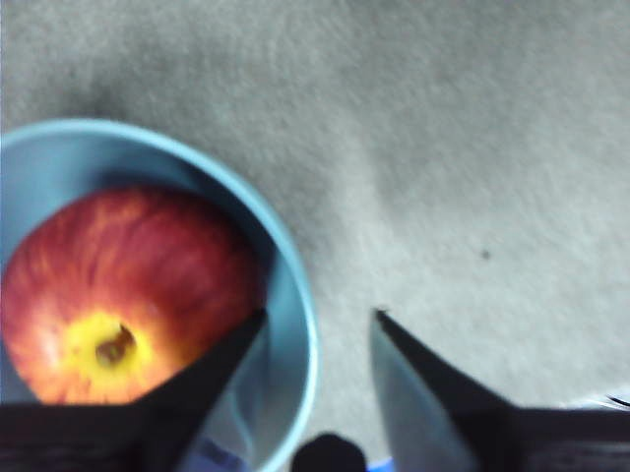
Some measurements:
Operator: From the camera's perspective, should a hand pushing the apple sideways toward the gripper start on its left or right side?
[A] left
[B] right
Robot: [A]
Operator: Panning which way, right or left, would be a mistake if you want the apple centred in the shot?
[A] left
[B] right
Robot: [B]
